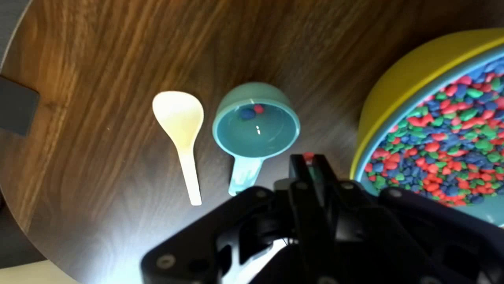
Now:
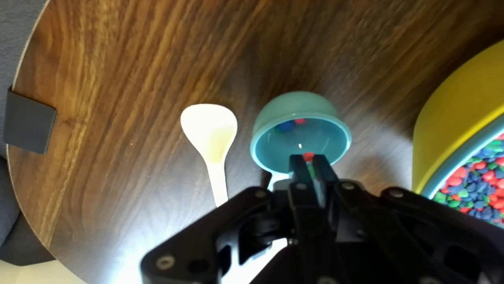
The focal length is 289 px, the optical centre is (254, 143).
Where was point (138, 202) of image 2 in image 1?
[114, 186]
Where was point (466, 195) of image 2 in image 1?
[402, 178]
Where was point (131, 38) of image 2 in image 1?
[108, 30]
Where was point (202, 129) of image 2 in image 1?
[172, 116]
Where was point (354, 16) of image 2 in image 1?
[300, 19]
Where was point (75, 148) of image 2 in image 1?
[55, 132]
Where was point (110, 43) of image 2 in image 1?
[89, 33]
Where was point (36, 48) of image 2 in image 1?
[23, 36]
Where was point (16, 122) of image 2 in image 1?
[1, 104]
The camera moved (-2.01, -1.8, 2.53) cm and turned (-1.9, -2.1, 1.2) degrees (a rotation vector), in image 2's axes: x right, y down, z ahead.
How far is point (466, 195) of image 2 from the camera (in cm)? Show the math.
Match in image 1: (402, 178)
Lens distortion: small
Without the rotation = (402, 178) rotated by (1.9, 2.1, -1.2) degrees = (416, 166)
Parallax in x = 416 − 466 = -50 px
Pixels from centre = 416 − 254 = 162 px
Depth = (focal length × move right − pixels from centre × move ahead) / parallax = (289 × (-2.01) − 162 × 2.53) / (-50) = (-580.89 − 409.86) / (-50) = -990.75 / (-50) = 19.8 cm
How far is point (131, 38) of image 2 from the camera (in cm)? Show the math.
Match in image 1: (108, 30)
Lens distortion: small
Without the rotation = (108, 30) rotated by (1.9, 2.1, -1.2) degrees = (117, 24)
Parallax in x = 117 − 131 = -14 px
Pixels from centre = 117 − 254 = -137 px
Depth = (focal length × move right − pixels from centre × move ahead) / parallax = (289 × (-2.01) − (-137) × 2.53) / (-14) = (-580.89 − (-346.61)) / (-14) = -234.28 / (-14) = 16.7 cm
